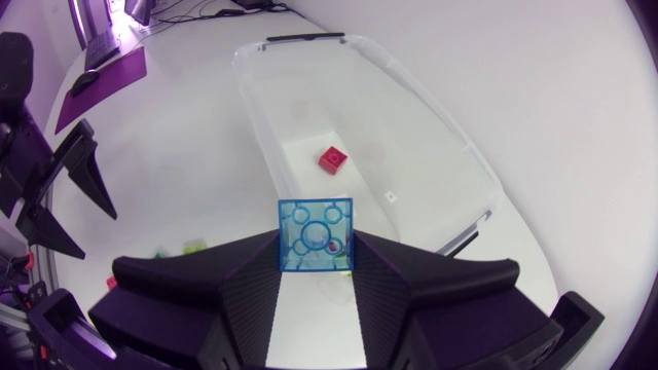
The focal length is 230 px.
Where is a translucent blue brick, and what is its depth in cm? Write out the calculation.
Position in the image: (316, 237)
Opposite edges: (315, 200), (316, 271)
Span in pixels = √((316 - 315)² + (271 - 200)²) = 71 px
True span ≈ 3.1 cm
Depth = focal length × true span / span in pixels = 230 × 3.1 / 71 = 10.0 cm
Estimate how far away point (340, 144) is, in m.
0.405
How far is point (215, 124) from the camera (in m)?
0.392
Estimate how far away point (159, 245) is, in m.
0.264
